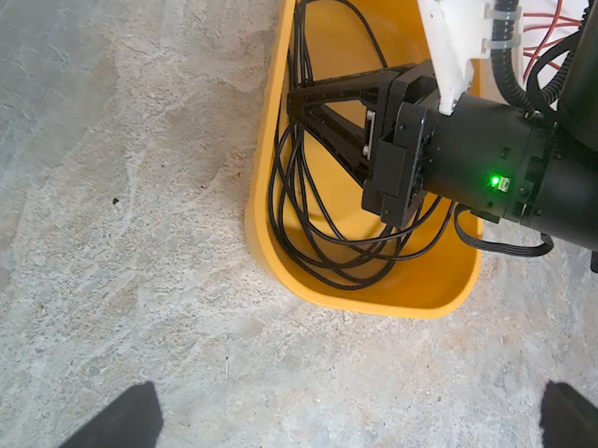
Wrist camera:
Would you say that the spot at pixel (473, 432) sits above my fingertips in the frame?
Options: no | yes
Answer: no
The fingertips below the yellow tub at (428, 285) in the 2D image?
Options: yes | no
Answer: yes
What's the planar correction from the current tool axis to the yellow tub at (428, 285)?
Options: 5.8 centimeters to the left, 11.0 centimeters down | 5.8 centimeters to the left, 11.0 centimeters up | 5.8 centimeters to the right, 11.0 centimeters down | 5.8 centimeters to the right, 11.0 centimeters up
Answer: 5.8 centimeters to the right, 11.0 centimeters down
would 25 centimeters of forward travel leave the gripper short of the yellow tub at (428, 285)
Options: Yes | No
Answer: No
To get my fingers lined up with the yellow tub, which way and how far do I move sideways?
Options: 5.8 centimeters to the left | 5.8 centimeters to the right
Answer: 5.8 centimeters to the right
